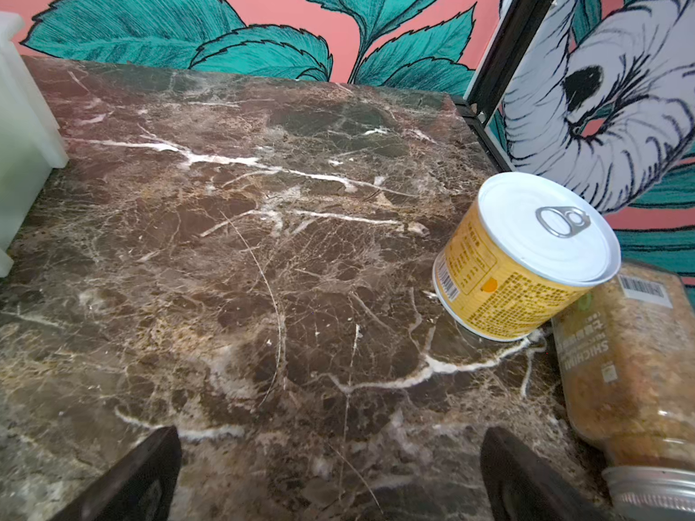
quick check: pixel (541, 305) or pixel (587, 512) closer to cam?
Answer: pixel (587, 512)
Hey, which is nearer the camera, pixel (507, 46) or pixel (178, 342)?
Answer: pixel (178, 342)
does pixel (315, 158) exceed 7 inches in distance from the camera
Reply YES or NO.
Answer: YES
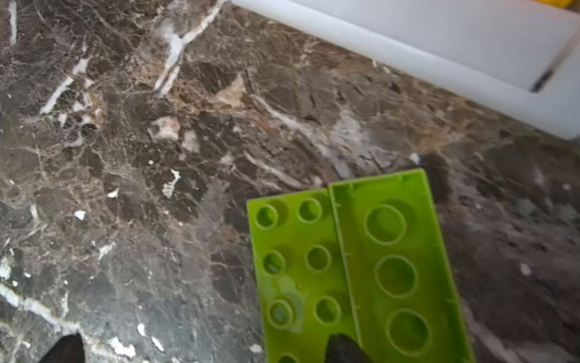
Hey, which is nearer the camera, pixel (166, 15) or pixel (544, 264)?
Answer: pixel (544, 264)
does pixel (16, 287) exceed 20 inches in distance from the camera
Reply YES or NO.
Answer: NO
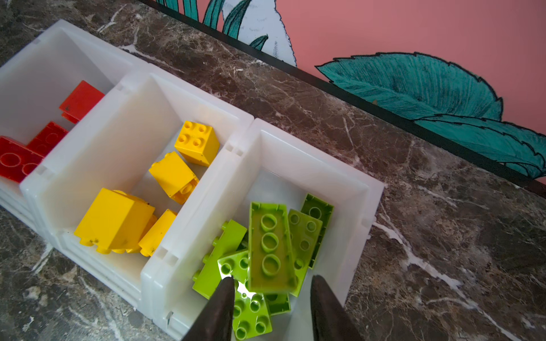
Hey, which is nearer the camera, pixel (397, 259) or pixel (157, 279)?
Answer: pixel (157, 279)
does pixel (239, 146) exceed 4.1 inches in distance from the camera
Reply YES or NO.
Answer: YES
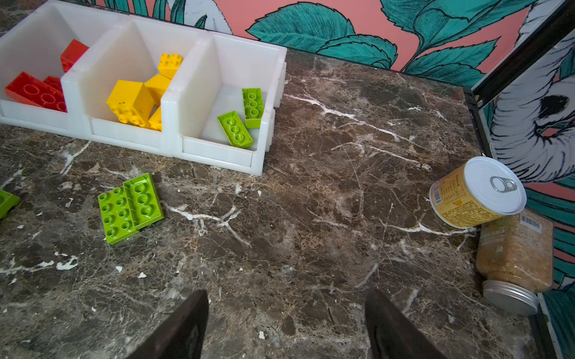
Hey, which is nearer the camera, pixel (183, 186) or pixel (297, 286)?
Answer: pixel (297, 286)
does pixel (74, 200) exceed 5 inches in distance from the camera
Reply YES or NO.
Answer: YES
